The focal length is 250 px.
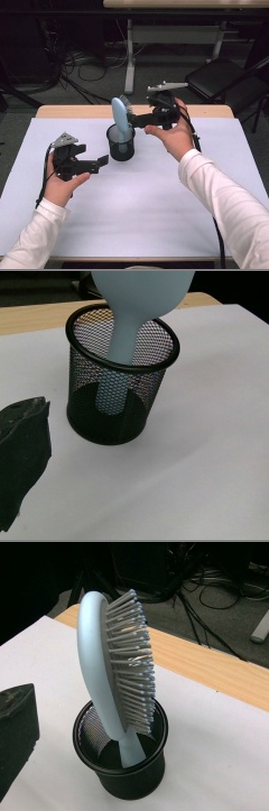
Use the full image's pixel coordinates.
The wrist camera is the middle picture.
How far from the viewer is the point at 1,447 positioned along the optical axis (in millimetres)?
64

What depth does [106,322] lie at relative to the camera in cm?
23.4

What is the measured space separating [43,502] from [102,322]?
158mm

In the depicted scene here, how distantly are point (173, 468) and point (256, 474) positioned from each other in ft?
0.30

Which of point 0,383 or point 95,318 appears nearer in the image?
point 95,318

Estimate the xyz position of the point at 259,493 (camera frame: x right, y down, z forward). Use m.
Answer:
(0.123, 0.087, 0.242)

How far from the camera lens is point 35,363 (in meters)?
0.30

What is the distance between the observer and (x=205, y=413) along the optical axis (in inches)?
11.92

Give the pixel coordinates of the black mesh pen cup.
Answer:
(119,377)

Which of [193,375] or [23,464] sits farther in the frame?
[193,375]

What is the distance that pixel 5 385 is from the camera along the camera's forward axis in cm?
26.8

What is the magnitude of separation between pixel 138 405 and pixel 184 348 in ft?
0.68

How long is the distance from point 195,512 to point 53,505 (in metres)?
0.12

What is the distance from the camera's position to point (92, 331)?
0.23 m

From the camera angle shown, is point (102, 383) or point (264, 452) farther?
point (264, 452)

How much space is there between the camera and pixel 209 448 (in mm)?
267

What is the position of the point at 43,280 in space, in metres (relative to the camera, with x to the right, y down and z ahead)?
(-0.604, -0.835, 1.739)

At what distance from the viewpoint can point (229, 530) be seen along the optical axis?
21.2 cm
